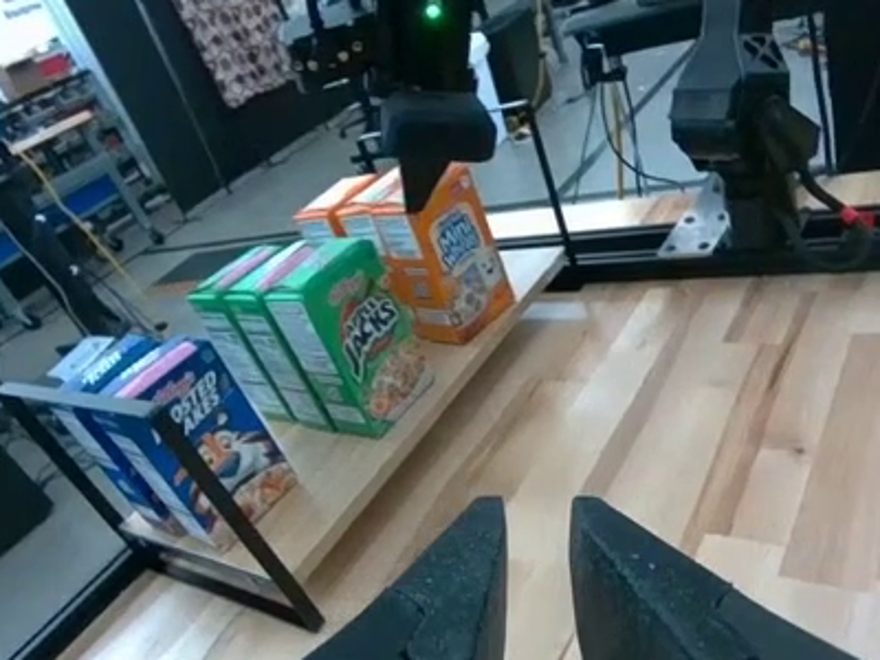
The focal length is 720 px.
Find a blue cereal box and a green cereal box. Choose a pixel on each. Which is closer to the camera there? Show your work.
Blue cereal box: at (181, 377), depth ≈ 42.6 cm
Green cereal box: at (342, 317), depth ≈ 47.1 cm
Comparison: 42.6 < 47.1
Answer: blue cereal box
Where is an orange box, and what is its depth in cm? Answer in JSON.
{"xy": [438, 243], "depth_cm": 53.1}
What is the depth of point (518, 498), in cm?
47.8
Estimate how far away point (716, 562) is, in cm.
38.2
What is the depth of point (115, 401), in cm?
37.5
